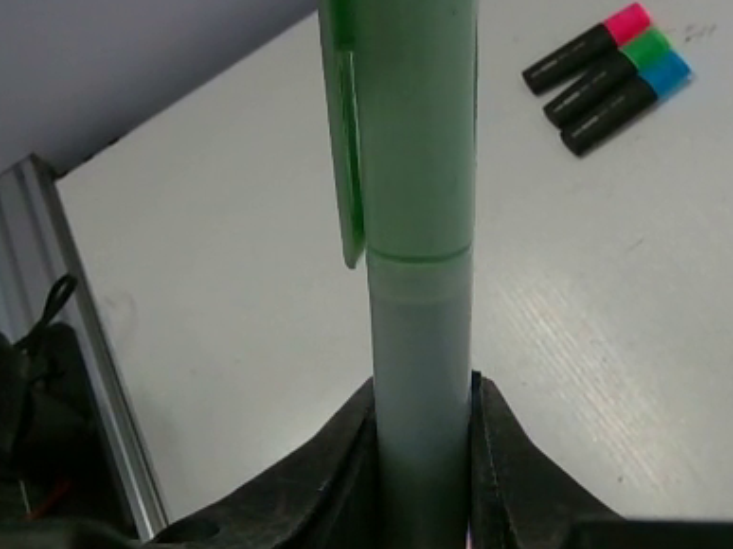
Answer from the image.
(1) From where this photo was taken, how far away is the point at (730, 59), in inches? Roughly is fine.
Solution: about 21 inches
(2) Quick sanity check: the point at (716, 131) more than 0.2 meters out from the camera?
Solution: yes
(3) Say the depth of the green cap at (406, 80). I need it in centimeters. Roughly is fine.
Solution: about 9 centimeters
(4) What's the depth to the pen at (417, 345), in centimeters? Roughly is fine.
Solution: about 10 centimeters
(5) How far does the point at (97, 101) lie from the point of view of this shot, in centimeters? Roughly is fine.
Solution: about 73 centimeters
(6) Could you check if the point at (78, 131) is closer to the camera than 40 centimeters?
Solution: no
